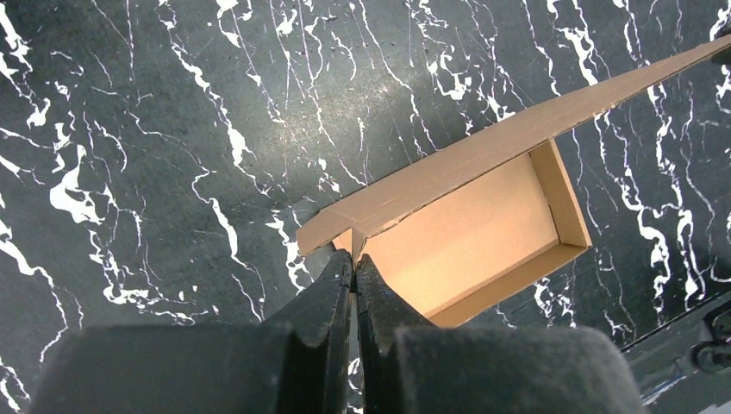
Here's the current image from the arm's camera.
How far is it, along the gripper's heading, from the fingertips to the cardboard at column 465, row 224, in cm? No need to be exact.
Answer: 12
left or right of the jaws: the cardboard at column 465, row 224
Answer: right
